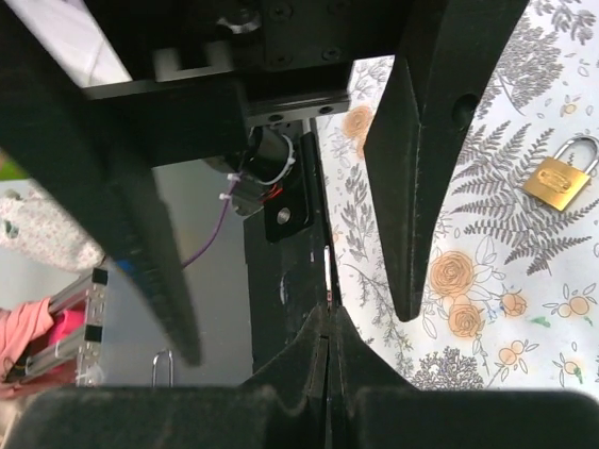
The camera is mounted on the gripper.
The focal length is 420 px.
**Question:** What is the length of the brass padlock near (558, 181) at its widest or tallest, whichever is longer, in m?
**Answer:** 0.060 meters.

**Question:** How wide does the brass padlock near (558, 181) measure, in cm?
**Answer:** 3.1 centimeters.

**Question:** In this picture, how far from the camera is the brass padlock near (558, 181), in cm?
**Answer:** 30.6 centimeters.

